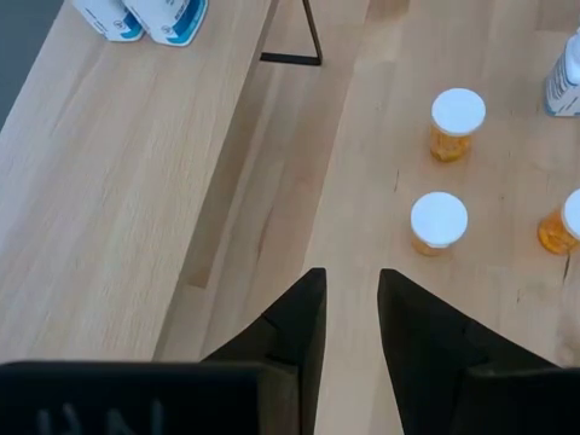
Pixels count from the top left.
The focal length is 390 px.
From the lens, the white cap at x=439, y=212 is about 321 mm away.
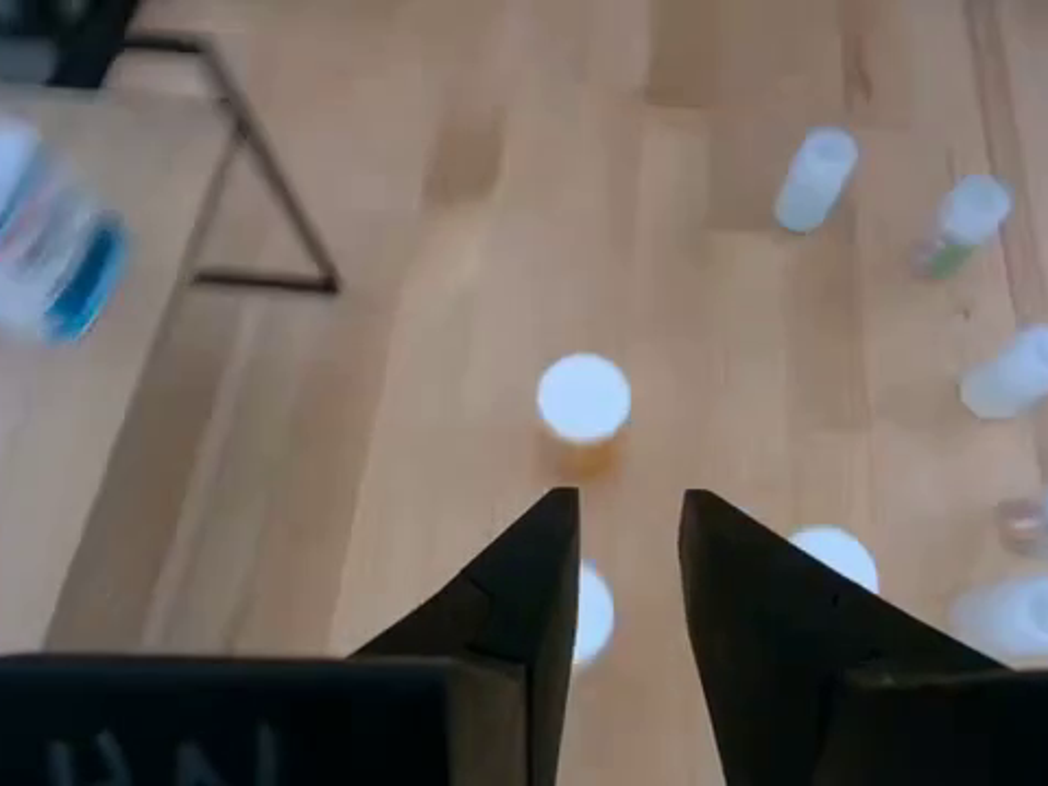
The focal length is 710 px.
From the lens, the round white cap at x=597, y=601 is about 302 mm away.
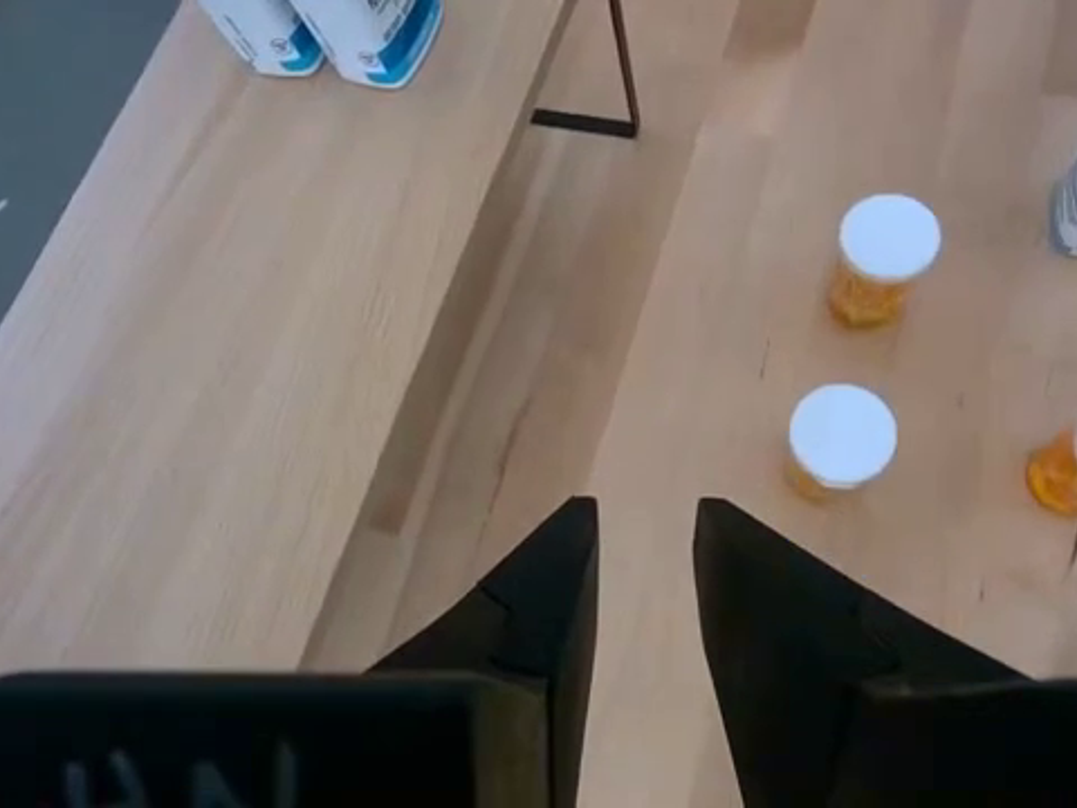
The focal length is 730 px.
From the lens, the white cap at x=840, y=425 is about 319 mm away.
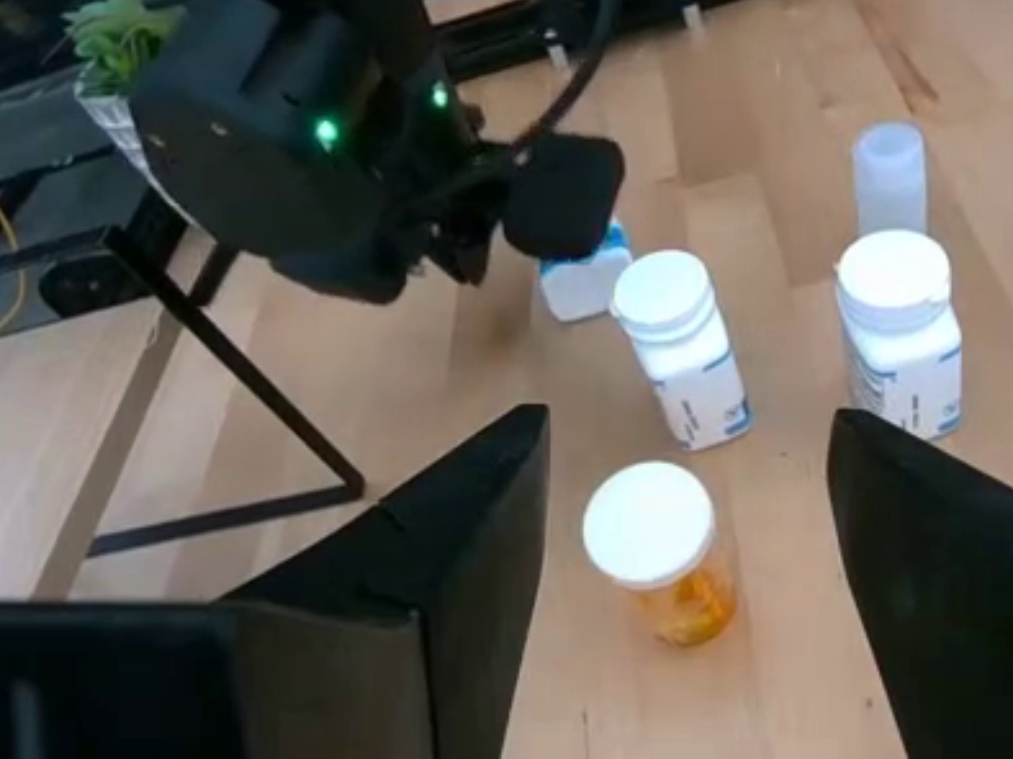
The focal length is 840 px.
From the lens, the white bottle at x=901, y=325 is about 302 mm away.
